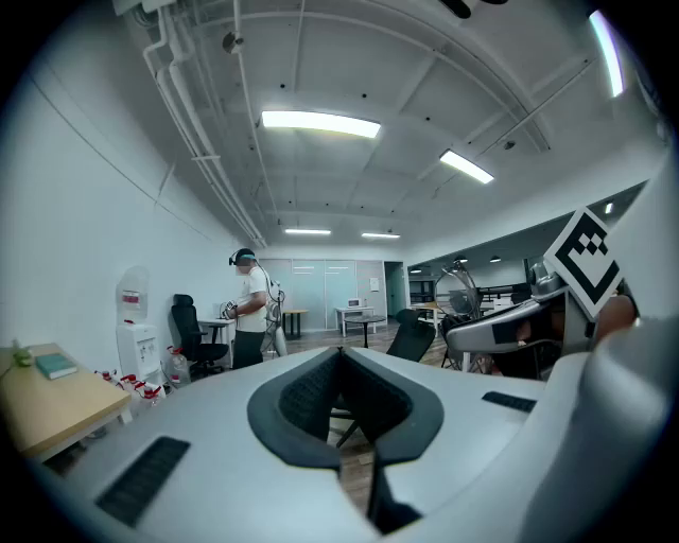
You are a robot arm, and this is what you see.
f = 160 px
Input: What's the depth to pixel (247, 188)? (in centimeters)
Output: 345 cm
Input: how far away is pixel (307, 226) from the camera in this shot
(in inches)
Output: 244 in
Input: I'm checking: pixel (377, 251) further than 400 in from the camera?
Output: no
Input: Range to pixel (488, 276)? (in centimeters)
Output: 352 cm
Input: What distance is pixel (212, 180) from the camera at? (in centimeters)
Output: 203 cm
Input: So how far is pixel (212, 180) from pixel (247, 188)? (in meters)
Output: 1.54 m
